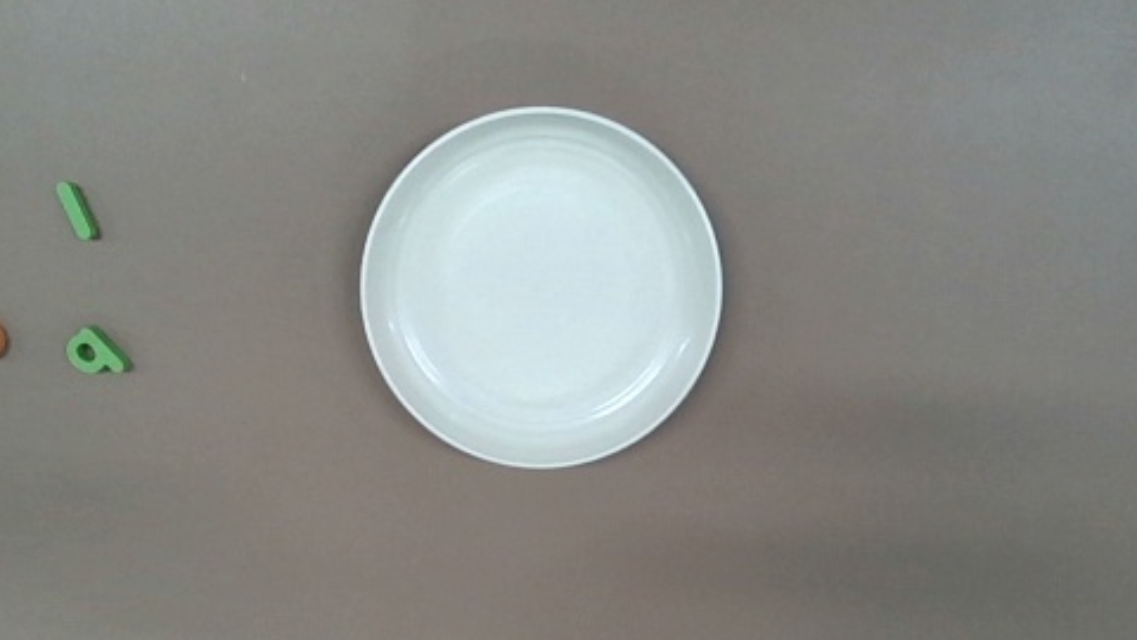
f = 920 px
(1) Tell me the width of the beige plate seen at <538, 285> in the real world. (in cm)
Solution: 19.7 cm
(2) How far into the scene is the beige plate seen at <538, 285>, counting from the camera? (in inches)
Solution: 20.5 in
